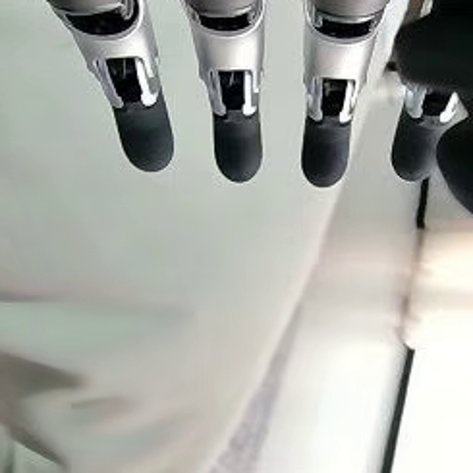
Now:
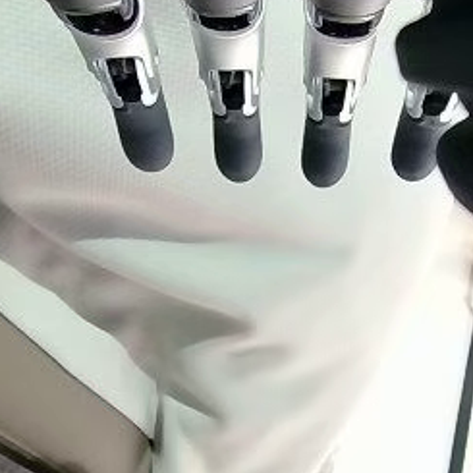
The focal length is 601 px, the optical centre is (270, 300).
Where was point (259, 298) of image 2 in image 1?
[91, 354]
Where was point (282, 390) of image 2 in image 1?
[128, 438]
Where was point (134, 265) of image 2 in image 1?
out of view
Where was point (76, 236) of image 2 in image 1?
out of view
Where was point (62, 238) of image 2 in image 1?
out of view
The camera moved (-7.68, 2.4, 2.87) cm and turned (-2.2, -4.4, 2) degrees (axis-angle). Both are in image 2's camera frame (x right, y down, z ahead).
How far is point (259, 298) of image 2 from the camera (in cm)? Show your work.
Same point in image 1: (91, 354)
Lens distortion: small
Corrected for the turn = (91, 354) rotated by (2.2, 4.4, -2) degrees = (142, 335)
Disparity in x = 142 − 259 = -117 px
Pixels from centre = 142 − 270 = -128 px
Depth = (focal length × move right − pixels from centre × move ahead) / disparity = (601 × (-7.68) − (-128) × 2.87) / (-117) = (-4615.68 − (-367.36)) / (-117) = -4248.32 / (-117) = 36.3 cm
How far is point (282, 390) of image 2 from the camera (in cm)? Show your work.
Same point in image 1: (128, 438)
Lens distortion: small
Corrected for the turn = (128, 438) rotated by (2.2, 4.4, -2) degrees = (181, 416)
Disparity in x = 181 − 282 = -101 px
Pixels from centre = 181 − 270 = -89 px
Depth = (focal length × move right − pixels from centre × move ahead) / disparity = (601 × (-7.68) − (-89) × 2.87) / (-101) = (-4615.68 − (-255.43)) / (-101) = -4360.25 / (-101) = 43.2 cm
